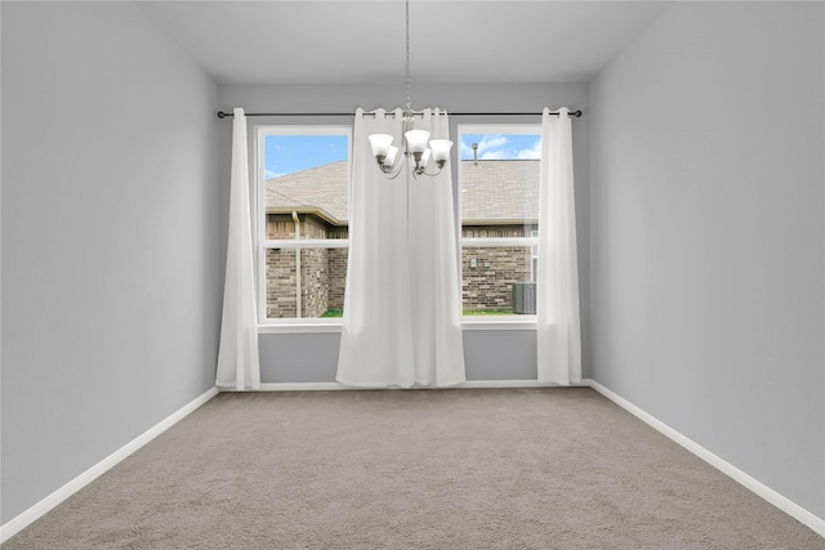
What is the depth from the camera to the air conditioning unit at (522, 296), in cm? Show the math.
Opposite edges: (524, 282), (524, 314)
Actual size across the line of sight ≈ 29.4 cm
Apparent size = 314 - 282 = 32 px
Focal length ≈ 480 px
Depth = focal length × actual size / apparent size = 480 × 29.4 / 32 = 441.0 cm
